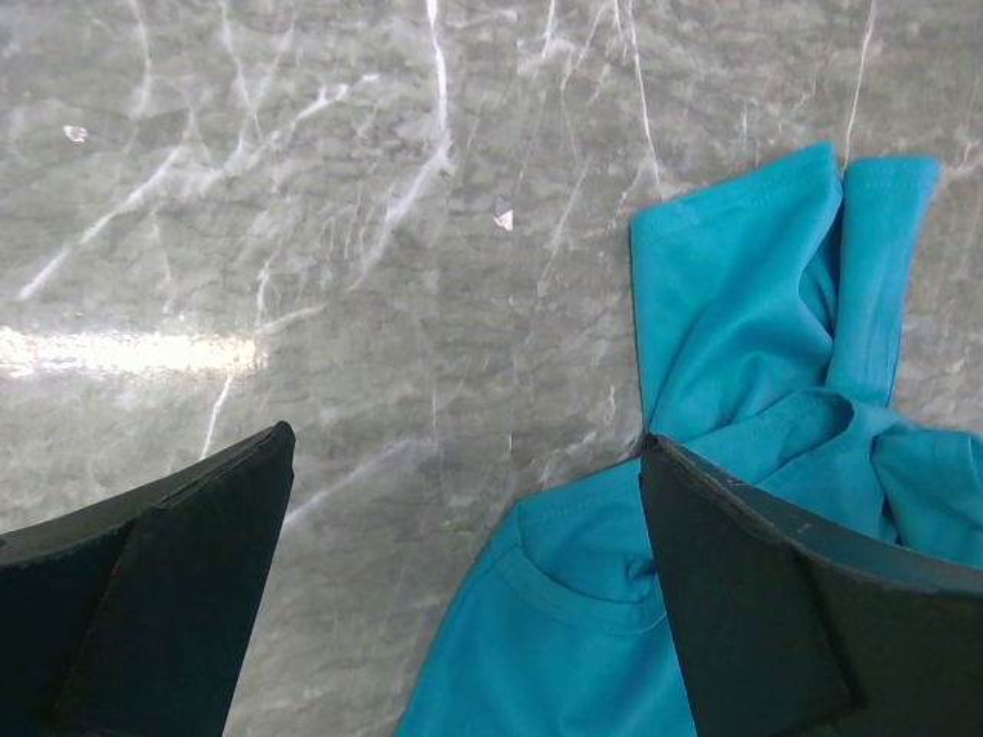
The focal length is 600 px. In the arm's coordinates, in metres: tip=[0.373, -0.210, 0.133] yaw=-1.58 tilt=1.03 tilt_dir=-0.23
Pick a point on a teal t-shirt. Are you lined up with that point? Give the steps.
Teal t-shirt: pixel (770, 275)
Going straight down, the gripper lands at: (383, 439)
Offset right in the image: about 0.176 m
Offset up in the image: about 0.081 m
Image right, in the arm's axes = (cos(yaw), sin(yaw)) = (cos(-1.58), sin(-1.58)) = (-0.009, -1.000)
Image up, in the arm's axes = (-sin(yaw), cos(yaw)) = (1.000, -0.009)
Move = offset right * image right + offset up * image up = 0.176 * (-0.009, -1.000) + 0.081 * (1.000, -0.009) = (0.079, -0.177) m
Target = tip + move = (0.373, -0.210) + (0.079, -0.177) = (0.452, -0.387) m
Length of the move = sqrt(0.079^2 + (-0.177)^2) = 0.194 m
Lined up (within 0.02 m)? 0.194 >= 0.02, so no
